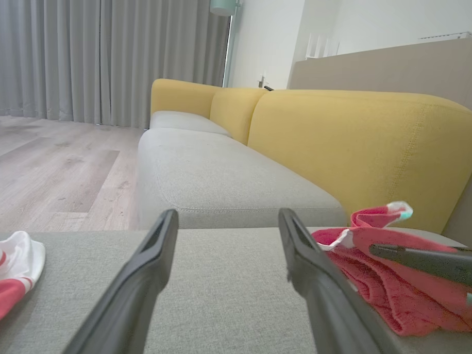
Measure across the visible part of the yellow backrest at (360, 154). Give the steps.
Real size: about 39.6 cm
Endpoints: (347, 214), (375, 92)
Size in pixels = sqrt((375 - 347)^2 + (214 - 92)^2) = 125 px
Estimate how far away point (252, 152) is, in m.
1.163
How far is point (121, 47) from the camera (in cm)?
308.8
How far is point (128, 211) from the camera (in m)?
1.222
